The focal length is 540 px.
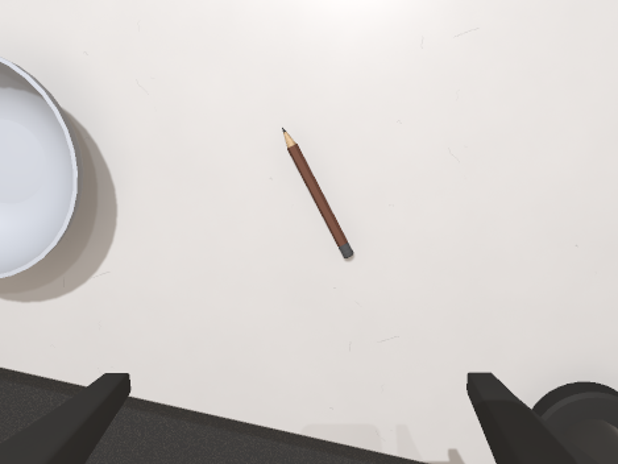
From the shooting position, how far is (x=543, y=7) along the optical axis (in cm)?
36.9

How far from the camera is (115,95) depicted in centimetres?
40.9

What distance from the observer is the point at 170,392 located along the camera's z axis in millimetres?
454

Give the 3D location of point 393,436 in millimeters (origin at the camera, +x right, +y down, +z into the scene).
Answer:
(70, 169, 444)

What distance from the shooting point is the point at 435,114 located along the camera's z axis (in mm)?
390

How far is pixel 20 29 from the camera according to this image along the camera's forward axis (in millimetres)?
406

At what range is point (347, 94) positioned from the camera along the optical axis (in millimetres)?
393

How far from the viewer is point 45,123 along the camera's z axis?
0.41 metres

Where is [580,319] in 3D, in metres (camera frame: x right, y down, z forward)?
(0.210, 0.068, 0.410)

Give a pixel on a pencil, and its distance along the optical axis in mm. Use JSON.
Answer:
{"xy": [318, 197], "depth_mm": 401}

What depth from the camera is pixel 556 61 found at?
0.38 meters
